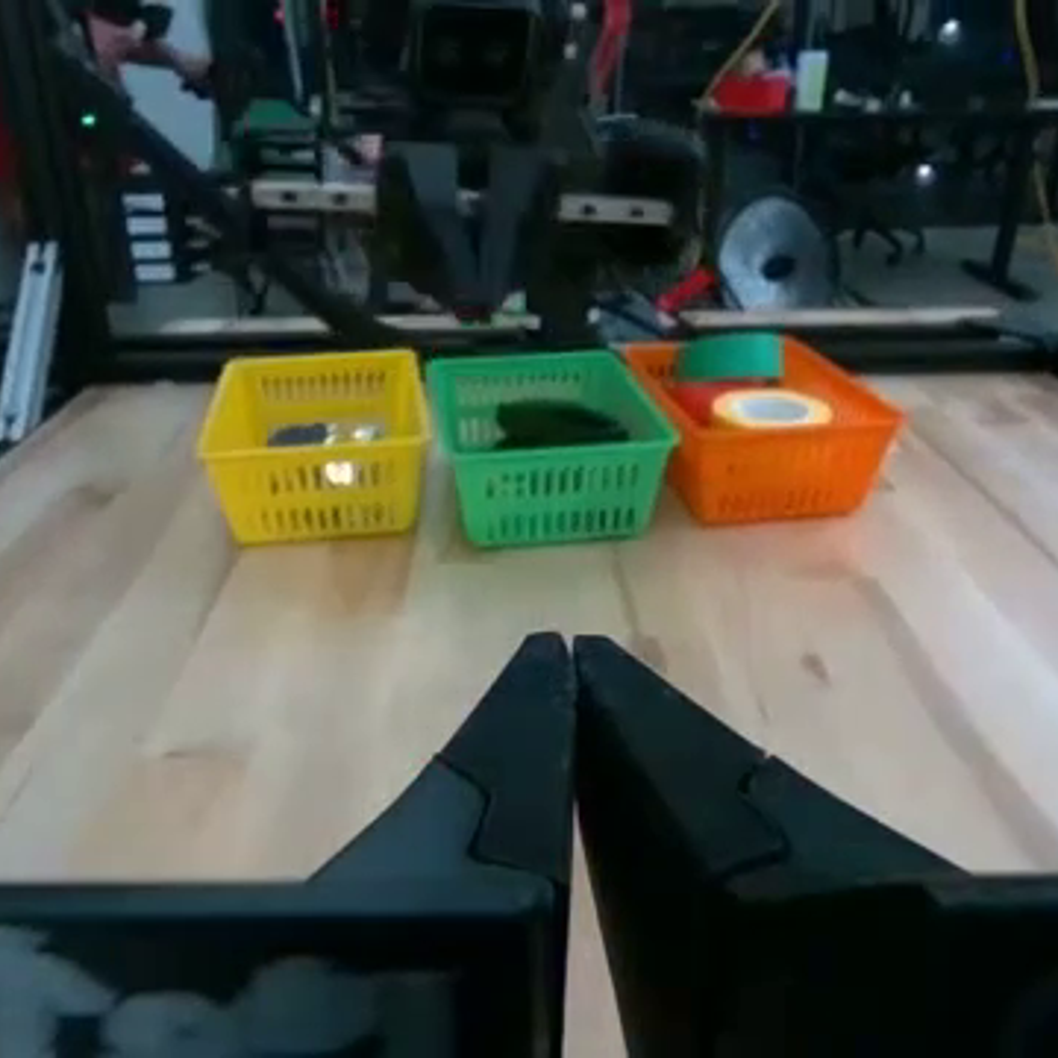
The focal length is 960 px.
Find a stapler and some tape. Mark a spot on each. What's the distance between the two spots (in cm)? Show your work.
Stapler: at (559, 424), depth ≈ 52.8 cm
Tape: at (768, 409), depth ≈ 49.7 cm
Offset across the image ≈ 10.6 cm
Depth offset = 52.8 - 49.7 = 3.1 cm
Straight-line distance = sqrt(offset across the image^2 + depth offset^2) = sqrt(10.6^2 + 3.1^2) = 11.0 cm
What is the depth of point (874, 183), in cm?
414.6
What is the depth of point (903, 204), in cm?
422.5
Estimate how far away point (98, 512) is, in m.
0.516
